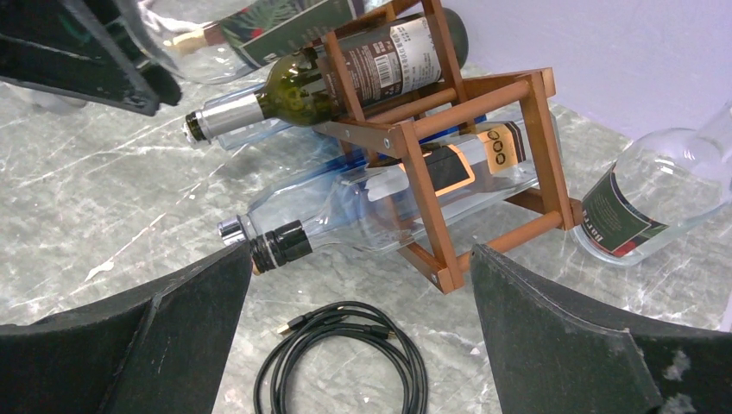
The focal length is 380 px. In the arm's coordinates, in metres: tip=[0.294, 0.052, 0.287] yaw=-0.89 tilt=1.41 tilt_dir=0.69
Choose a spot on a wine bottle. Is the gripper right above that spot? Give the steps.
Wine bottle: at (662, 190)
Going straight down, the gripper lands at: (372, 360)
Offset right in the image ≈ 0.262 m
Offset up in the image ≈ 0.124 m
Image right, in the arm's axes = (cos(yaw), sin(yaw)) = (cos(-0.89), sin(-0.89)) = (0.629, -0.777)
Image up, in the arm's axes = (-sin(yaw), cos(yaw)) = (0.777, 0.629)
Move = offset right * image right + offset up * image up = 0.262 * (0.629, -0.777) + 0.124 * (0.777, 0.629) = (0.261, -0.126) m
Target = tip + move = (0.294, 0.052) + (0.261, -0.126) = (0.555, -0.074) m
Distance to move = sqrt(0.261^2 + (-0.126)^2) = 0.290 m
Lined up (within 0.02 m)? 0.290 >= 0.02, so no
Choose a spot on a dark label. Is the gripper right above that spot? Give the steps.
Dark label: at (618, 228)
Going straight down, the gripper lands at: (372, 360)
Offset right in the image ≈ 0.249 m
Offset up in the image ≈ 0.112 m
Image right, in the arm's axes = (cos(yaw), sin(yaw)) = (cos(-0.89), sin(-0.89)) = (0.629, -0.777)
Image up, in the arm's axes = (-sin(yaw), cos(yaw)) = (0.777, 0.629)
Move = offset right * image right + offset up * image up = 0.249 * (0.629, -0.777) + 0.112 * (0.777, 0.629) = (0.244, -0.123) m
Target = tip + move = (0.294, 0.052) + (0.244, -0.123) = (0.538, -0.071) m
Distance to move = sqrt(0.244^2 + (-0.123)^2) = 0.273 m
Lined up (within 0.02 m)? 0.273 >= 0.02, so no
